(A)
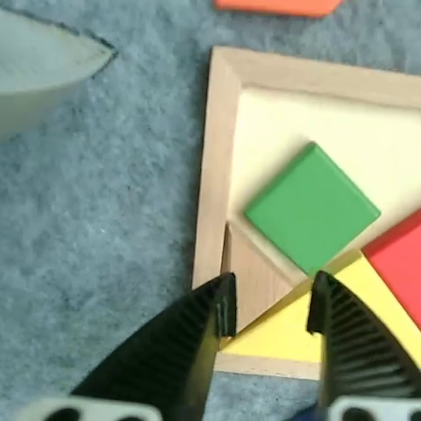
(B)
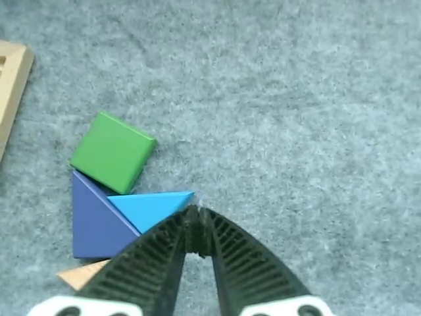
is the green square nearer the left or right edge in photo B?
left
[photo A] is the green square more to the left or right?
right
